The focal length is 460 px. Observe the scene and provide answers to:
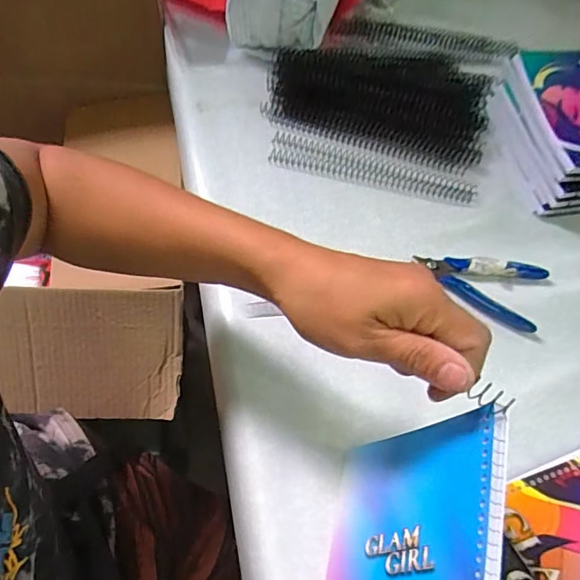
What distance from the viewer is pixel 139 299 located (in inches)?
21.01

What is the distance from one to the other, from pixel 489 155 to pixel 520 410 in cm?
28.2

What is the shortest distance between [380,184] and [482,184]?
4.22 inches

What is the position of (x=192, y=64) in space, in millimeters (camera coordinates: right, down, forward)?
(-117, -245, 562)

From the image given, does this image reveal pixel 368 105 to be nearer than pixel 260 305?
No

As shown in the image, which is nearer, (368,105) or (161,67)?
(368,105)

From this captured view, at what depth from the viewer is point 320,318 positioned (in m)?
0.259

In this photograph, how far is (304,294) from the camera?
26.2 centimetres

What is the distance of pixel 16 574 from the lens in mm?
225

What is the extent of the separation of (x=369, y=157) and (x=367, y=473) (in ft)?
1.113

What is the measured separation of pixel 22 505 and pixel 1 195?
0.183 m

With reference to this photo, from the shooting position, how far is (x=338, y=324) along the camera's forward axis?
9.99 inches

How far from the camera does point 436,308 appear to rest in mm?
249

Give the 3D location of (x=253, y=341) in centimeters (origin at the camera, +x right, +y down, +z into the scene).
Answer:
(-3.4, 4.7, 39.7)

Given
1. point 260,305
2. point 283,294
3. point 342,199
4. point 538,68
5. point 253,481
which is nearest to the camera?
point 283,294

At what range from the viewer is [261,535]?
0.317 m

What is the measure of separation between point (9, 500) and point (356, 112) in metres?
0.491

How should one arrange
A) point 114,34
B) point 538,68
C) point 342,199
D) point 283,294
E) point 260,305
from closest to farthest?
point 283,294 → point 260,305 → point 342,199 → point 538,68 → point 114,34

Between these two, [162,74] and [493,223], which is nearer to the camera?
[493,223]

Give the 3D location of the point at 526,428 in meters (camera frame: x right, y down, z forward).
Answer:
(0.191, 0.120, 0.411)

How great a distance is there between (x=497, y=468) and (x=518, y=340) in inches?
9.86

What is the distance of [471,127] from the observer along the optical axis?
22.78 inches

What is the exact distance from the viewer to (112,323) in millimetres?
535
